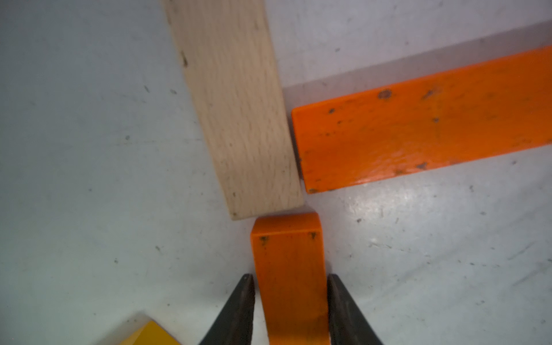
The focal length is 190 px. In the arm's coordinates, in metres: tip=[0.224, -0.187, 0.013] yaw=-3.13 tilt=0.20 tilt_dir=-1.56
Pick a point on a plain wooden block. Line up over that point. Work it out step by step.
Plain wooden block: pixel (239, 113)
Going straight down, the gripper lands at: (285, 283)
Error right in the image ≈ -0.014 m
Error up in the image ≈ 0.074 m
Image right, in the arm's axes = (cos(yaw), sin(yaw)) = (cos(-3.13), sin(-3.13)) = (-1.000, -0.012)
Image up, in the arm's axes = (-sin(yaw), cos(yaw)) = (0.012, -1.000)
Move = error right · image right + error up · image up = -0.014 · (-1.000, -0.012) + 0.074 · (0.012, -1.000) = (0.015, -0.074) m
Goal = tip + move = (0.224, -0.187) + (0.015, -0.074) = (0.239, -0.261) m
Length of the move = √(0.015² + (-0.074)²) = 0.076 m
Already lined up (within 0.02 m)? 0.076 ≥ 0.02, so no
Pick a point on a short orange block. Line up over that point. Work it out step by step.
Short orange block: pixel (288, 248)
Going straight down, the gripper lands at: (285, 283)
Error right in the image ≈ 0.001 m
Error up in the image ≈ 0.027 m
Image right, in the arm's axes = (cos(yaw), sin(yaw)) = (cos(-3.13), sin(-3.13)) = (-1.000, -0.012)
Image up, in the arm's axes = (-sin(yaw), cos(yaw)) = (0.012, -1.000)
Move = error right · image right + error up · image up = 0.001 · (-1.000, -0.012) + 0.027 · (0.012, -1.000) = (-0.001, -0.027) m
Goal = tip + move = (0.224, -0.187) + (-0.001, -0.027) = (0.223, -0.214) m
Length of the move = √((-0.001)² + (-0.027)²) = 0.027 m
Already lined up (within 0.02 m)? 0.027 ≥ 0.02, so no
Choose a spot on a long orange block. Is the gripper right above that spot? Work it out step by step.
Long orange block: pixel (424, 125)
Going straight down, the gripper lands at: (285, 283)
Error right in the image ≈ 0.046 m
Error up in the image ≈ 0.070 m
Image right, in the arm's axes = (cos(yaw), sin(yaw)) = (cos(-3.13), sin(-3.13)) = (-1.000, -0.012)
Image up, in the arm's axes = (-sin(yaw), cos(yaw)) = (0.012, -1.000)
Move = error right · image right + error up · image up = 0.046 · (-1.000, -0.012) + 0.070 · (0.012, -1.000) = (-0.045, -0.071) m
Goal = tip + move = (0.224, -0.187) + (-0.045, -0.071) = (0.179, -0.258) m
Length of the move = √((-0.045)² + (-0.071)²) = 0.084 m
Lined up (within 0.02 m)? 0.084 ≥ 0.02, so no
